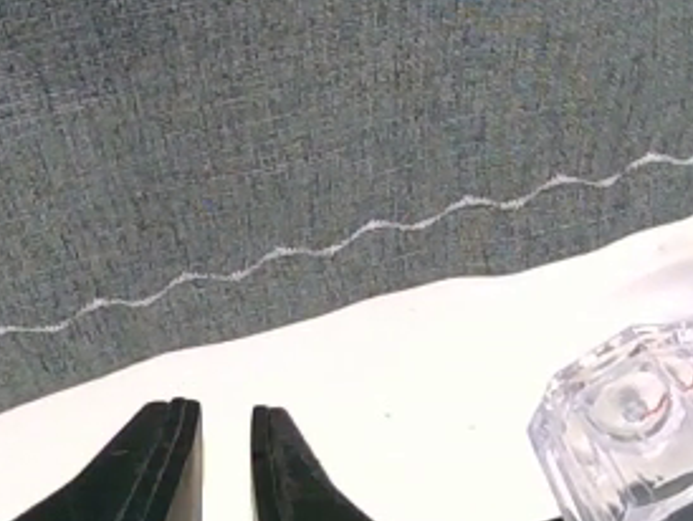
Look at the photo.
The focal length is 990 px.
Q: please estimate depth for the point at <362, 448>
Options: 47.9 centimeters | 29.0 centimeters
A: 29.0 centimeters
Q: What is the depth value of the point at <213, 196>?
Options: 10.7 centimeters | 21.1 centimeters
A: 21.1 centimeters
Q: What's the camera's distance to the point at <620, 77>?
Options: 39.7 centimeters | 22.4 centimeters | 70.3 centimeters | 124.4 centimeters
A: 22.4 centimeters
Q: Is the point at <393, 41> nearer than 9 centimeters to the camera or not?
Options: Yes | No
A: No
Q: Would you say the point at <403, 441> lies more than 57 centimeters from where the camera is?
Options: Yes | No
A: No
